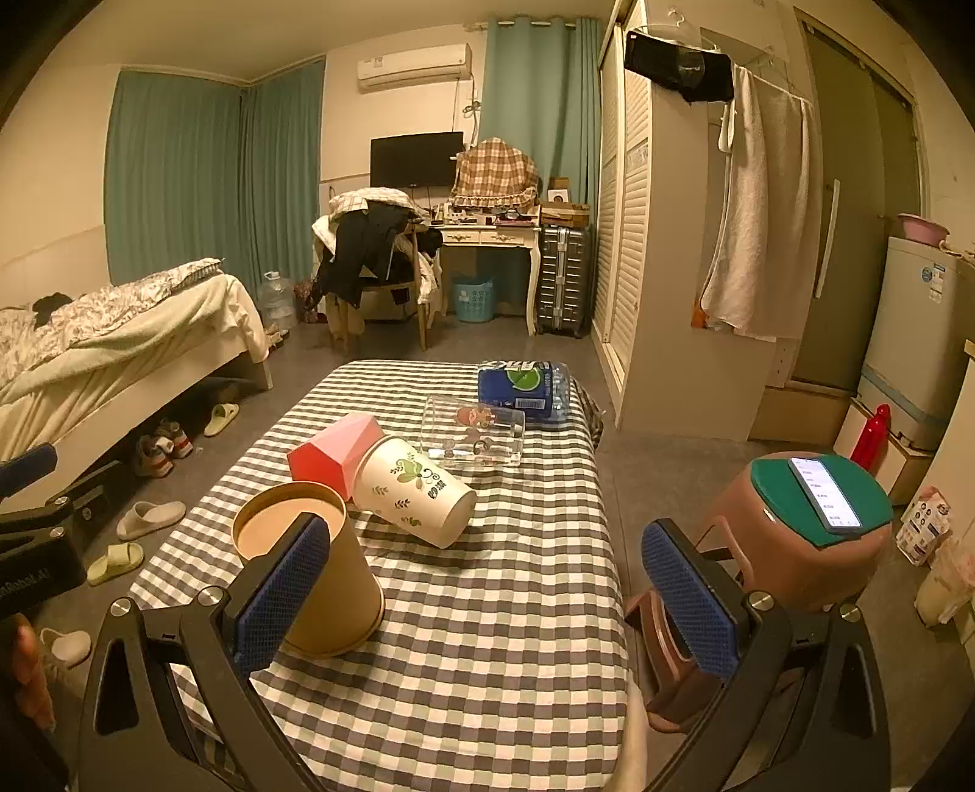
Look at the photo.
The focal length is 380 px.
With the checked cloth at pixel 489,677 as the destination, does the white cup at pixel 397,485 travel closer to the camera or farther from the camera?

closer

Is the white cup too wide to grasp if the fingers open to 8.7 cm? Write 1 for yes and 0 for no.

0

In this photo, which way must the white cup travel vertically to reach the checked cloth at pixel 489,677: up or down?

down

